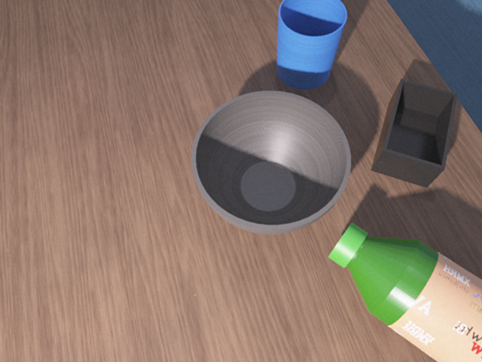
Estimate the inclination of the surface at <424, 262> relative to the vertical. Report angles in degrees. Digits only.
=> 75
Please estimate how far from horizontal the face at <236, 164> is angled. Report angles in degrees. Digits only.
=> 41
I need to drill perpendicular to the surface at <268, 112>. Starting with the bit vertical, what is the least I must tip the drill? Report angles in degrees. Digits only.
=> 70
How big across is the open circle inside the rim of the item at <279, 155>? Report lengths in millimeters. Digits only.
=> 109
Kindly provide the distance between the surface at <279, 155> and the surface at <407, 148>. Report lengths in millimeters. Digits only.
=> 114
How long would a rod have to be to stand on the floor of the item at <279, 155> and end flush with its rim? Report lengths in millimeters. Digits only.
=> 53
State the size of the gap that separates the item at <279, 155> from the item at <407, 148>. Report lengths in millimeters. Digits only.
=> 36
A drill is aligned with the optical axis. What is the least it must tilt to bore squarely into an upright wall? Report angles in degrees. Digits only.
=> 64
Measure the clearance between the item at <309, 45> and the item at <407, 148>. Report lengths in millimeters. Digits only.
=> 62
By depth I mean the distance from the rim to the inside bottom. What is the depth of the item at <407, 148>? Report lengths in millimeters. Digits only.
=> 31
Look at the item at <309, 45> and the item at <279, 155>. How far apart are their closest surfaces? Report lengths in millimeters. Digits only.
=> 50
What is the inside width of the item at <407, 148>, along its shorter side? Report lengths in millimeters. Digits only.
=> 43
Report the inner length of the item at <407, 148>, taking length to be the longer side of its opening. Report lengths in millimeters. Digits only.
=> 73
